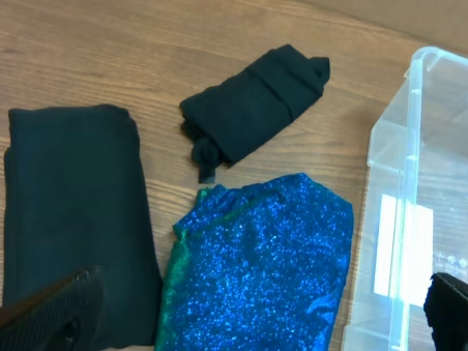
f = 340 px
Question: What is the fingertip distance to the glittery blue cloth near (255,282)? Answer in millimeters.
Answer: 212

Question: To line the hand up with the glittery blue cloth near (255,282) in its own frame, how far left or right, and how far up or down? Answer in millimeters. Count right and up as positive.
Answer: -8, -150

